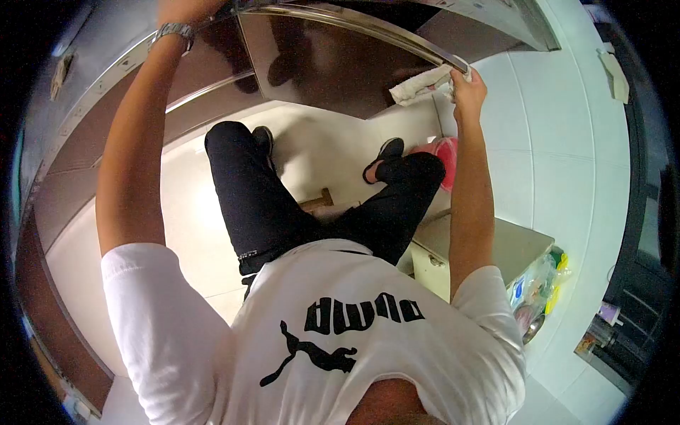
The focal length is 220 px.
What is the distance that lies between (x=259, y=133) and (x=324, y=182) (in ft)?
1.253

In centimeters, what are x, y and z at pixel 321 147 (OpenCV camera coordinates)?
(-10.1, -35.1, 100.5)

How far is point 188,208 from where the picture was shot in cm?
104.6

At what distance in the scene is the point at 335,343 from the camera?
22.2cm

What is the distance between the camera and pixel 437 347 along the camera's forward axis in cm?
19.7

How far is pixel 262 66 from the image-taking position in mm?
801

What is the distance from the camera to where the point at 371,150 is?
3.422 feet

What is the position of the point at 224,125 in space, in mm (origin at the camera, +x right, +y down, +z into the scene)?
(-279, -226, 427)

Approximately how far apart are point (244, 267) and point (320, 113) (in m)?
0.839

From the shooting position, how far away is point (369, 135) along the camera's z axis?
103.3 cm

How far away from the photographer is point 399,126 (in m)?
1.040

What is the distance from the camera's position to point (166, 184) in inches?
41.65

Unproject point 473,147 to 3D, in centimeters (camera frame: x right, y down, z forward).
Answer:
(24.2, -13.4, 33.1)

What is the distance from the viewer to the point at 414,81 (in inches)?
15.45
